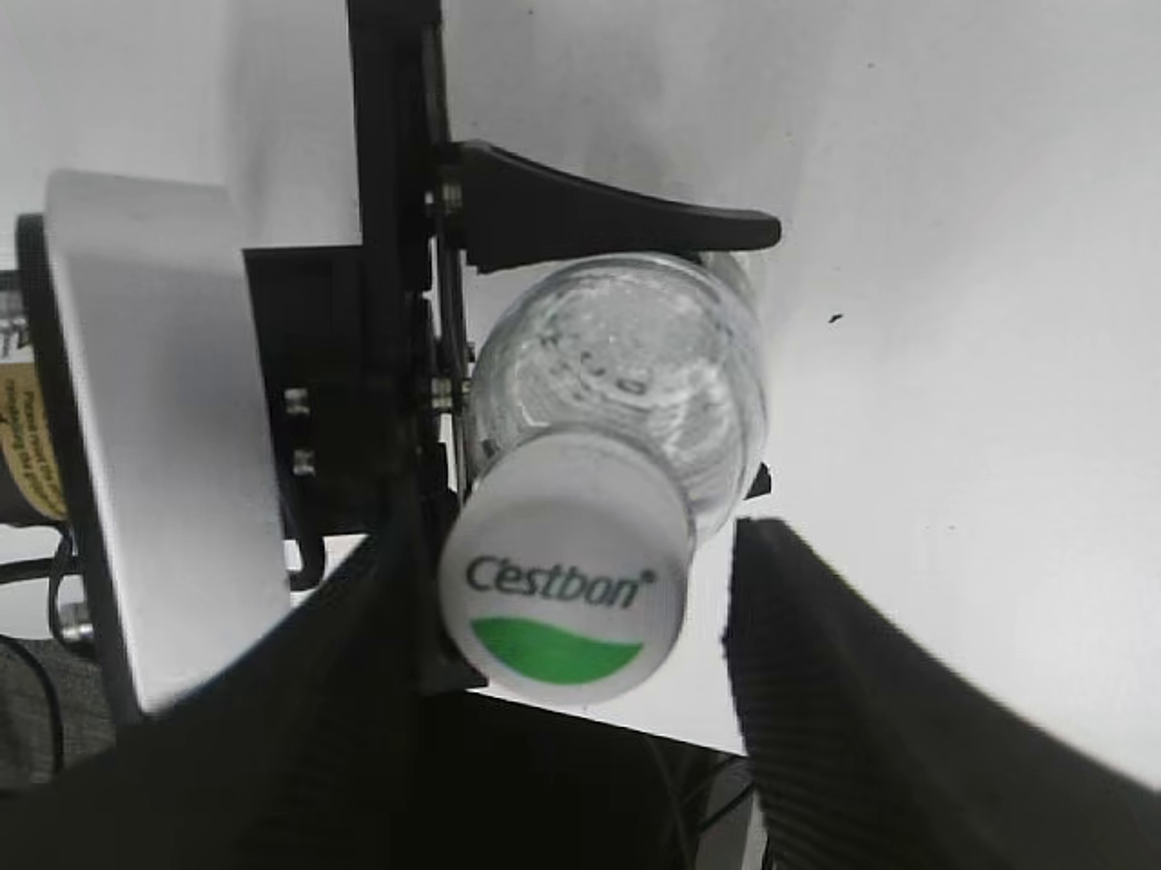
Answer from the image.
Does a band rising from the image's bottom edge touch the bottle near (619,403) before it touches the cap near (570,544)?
no
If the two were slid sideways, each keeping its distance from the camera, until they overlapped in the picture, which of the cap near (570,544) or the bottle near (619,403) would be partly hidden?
the bottle
